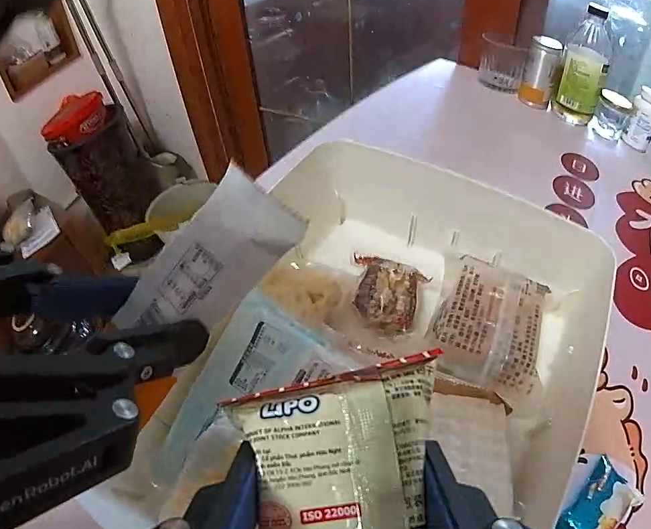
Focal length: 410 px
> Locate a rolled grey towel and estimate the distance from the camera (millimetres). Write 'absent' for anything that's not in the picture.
absent
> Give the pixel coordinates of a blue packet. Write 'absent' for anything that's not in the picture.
(596, 507)
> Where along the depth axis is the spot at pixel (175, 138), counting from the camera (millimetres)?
around 1296 mm
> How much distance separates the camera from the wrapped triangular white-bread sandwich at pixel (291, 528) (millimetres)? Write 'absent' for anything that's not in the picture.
absent
